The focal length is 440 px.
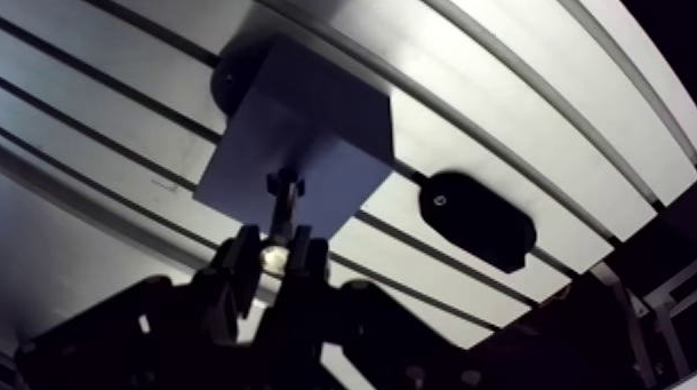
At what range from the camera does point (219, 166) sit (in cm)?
20.2

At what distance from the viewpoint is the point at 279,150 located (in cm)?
19.5

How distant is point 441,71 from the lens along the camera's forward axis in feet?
0.784

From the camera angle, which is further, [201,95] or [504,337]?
[504,337]

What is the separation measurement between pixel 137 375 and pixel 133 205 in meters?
0.278

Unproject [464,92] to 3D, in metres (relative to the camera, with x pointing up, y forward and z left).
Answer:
(0.060, 0.246, -0.068)

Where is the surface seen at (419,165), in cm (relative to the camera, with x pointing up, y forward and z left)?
(1.9, 28.2, -4.6)

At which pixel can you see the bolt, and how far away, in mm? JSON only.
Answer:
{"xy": [281, 201], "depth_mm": 190}

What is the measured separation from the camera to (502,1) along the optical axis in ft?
0.685

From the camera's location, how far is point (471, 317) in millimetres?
404

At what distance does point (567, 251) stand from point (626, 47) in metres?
0.178

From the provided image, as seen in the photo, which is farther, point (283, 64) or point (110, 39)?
point (110, 39)

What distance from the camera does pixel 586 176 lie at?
0.280m

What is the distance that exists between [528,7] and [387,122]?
10.3 centimetres

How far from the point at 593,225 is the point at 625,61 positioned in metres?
0.147

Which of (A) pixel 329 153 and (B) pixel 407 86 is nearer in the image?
(A) pixel 329 153

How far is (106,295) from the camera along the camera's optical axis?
38.6cm

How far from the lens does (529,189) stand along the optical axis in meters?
0.290
